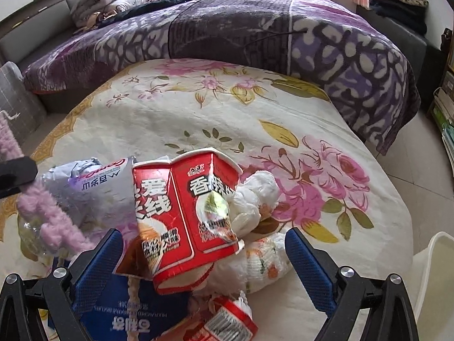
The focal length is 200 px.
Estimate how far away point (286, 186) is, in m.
0.177
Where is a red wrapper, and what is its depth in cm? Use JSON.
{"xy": [231, 333], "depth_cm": 7.8}
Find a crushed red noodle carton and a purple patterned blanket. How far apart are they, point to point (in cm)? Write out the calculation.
Crushed red noodle carton: pixel (181, 204), depth ≈ 11.1 cm
Purple patterned blanket: pixel (306, 37), depth ≈ 26.4 cm
Gap across the image ≈ 33.3 cm
Depth gap = 26.4 - 11.1 = 15.3 cm
Straight-line distance = √(gap across the image² + depth gap²) = √(33.3² + 15.3²) = 36.6 cm
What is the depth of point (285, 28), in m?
0.274
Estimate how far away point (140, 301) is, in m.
0.111
